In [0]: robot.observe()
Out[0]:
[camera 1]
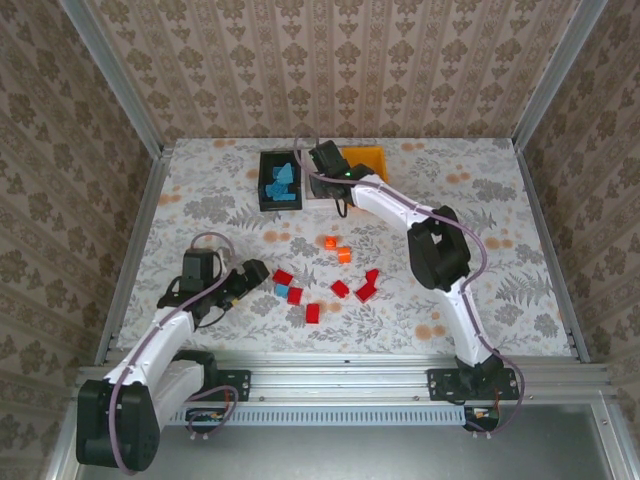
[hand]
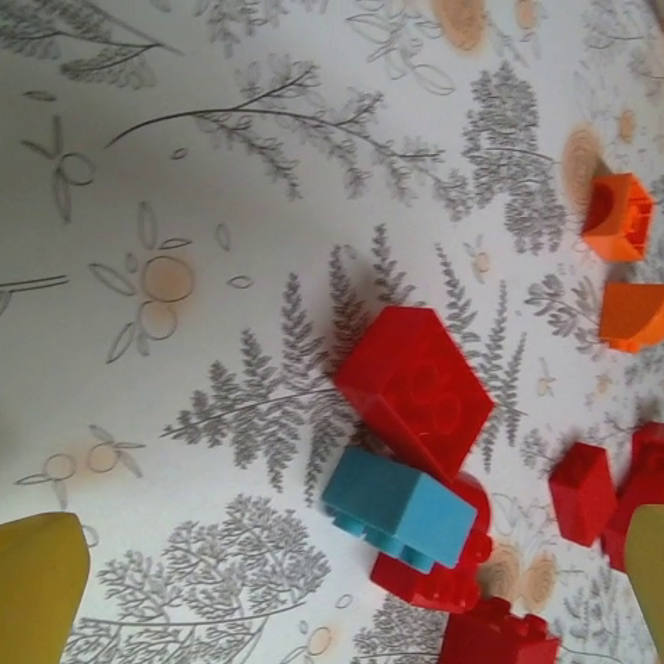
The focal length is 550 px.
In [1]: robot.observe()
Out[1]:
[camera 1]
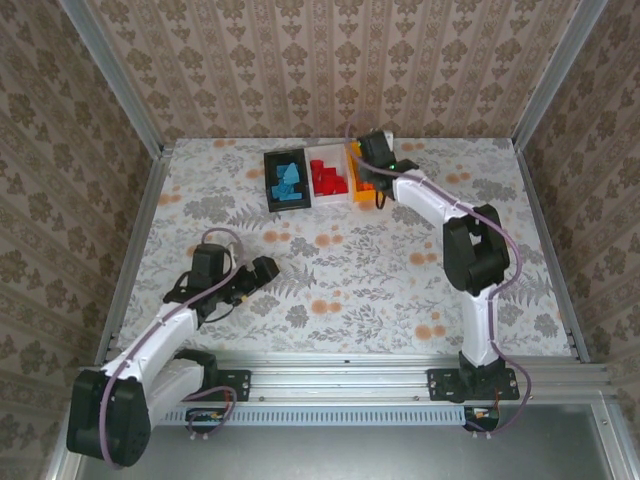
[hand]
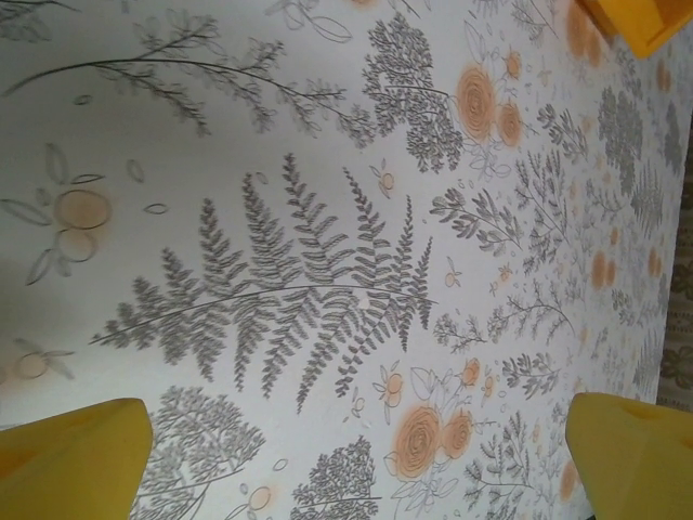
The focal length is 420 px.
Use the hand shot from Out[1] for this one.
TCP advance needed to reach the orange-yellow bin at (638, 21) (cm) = 30.3
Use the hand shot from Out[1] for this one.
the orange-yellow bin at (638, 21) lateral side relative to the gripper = right
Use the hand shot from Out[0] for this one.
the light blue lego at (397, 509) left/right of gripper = right
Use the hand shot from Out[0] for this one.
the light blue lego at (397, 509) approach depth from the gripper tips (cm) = 4.2
